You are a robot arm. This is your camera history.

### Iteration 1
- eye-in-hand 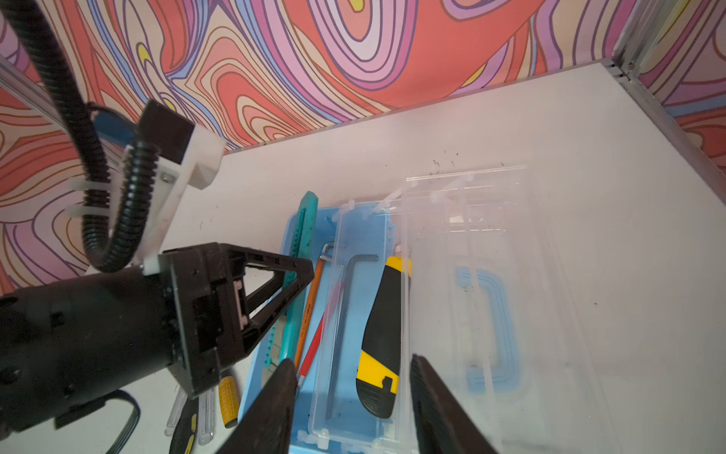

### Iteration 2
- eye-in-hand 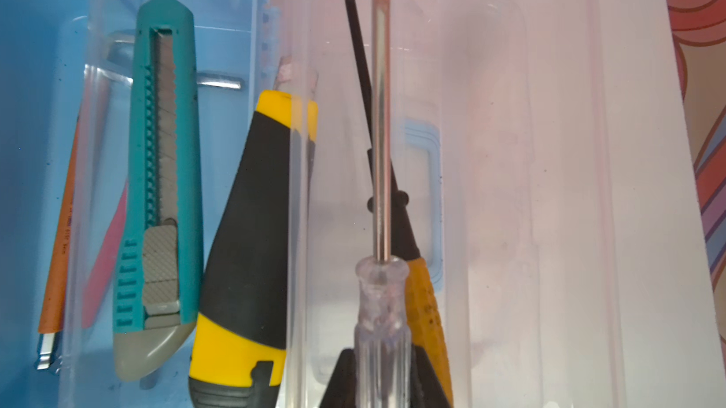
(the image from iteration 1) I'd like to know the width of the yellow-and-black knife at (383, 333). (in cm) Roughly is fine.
Something like 4 cm.
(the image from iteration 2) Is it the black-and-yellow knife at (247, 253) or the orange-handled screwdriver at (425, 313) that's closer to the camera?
the orange-handled screwdriver
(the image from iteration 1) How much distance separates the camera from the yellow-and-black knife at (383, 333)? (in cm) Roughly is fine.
Depth: 25 cm.
